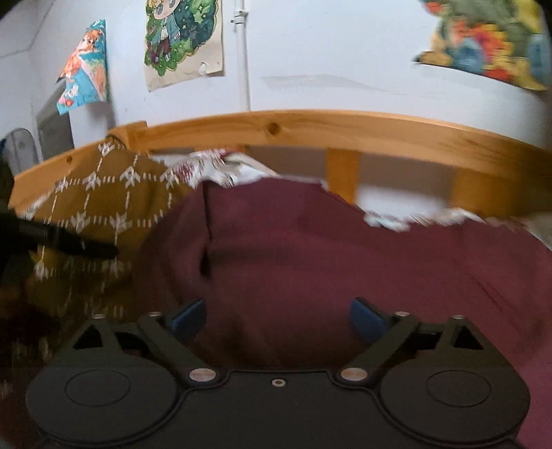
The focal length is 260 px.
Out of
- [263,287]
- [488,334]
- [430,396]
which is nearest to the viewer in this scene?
[430,396]

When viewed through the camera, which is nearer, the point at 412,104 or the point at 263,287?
the point at 263,287

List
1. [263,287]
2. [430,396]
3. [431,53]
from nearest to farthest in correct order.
[430,396], [263,287], [431,53]

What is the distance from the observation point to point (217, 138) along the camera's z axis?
1.394 ft

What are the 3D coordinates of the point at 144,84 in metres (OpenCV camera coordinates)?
(-0.358, -0.405, 0.524)

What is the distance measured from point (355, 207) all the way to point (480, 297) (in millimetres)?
210

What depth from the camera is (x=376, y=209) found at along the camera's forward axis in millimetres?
375

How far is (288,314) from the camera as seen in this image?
0.670 ft

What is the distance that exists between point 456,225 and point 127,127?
687 mm

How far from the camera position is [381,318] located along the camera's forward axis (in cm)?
10.3

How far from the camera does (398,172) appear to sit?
0.337 m

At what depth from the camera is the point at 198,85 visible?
1.519 ft

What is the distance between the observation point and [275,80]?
39.6 centimetres

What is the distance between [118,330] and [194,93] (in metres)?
0.547

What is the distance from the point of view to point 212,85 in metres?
0.451

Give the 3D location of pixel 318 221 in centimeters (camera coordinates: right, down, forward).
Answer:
(4.9, -2.1, 32.6)

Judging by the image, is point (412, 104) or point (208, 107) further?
point (208, 107)

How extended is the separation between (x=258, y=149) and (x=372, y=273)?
0.292m

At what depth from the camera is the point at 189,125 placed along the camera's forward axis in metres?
0.442

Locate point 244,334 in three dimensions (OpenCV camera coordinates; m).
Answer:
(-0.028, 0.076, 0.194)

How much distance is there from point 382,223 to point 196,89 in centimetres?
46.0

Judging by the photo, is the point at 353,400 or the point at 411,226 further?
the point at 411,226

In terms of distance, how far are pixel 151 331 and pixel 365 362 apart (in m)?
0.068
